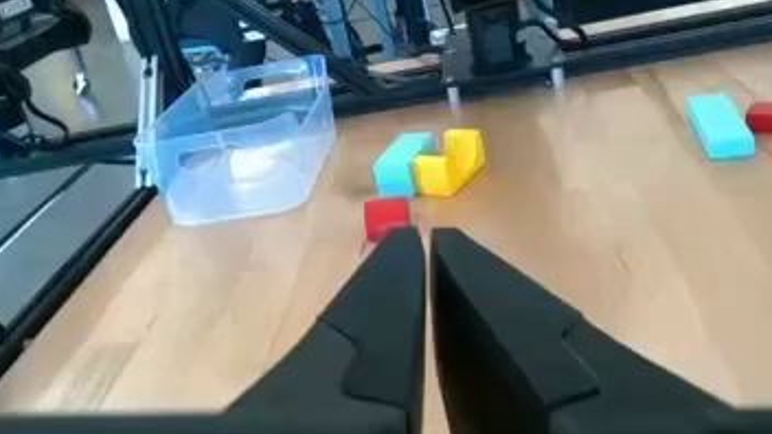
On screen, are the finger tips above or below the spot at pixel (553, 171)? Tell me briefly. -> In the image, the finger tips are below the spot at pixel (553, 171).
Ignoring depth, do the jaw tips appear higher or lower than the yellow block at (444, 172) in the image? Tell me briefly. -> The jaw tips are lower in the image.
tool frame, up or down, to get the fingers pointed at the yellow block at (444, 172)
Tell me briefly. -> The gripper should go down.
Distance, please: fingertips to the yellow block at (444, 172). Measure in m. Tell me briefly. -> About 0.433 m.
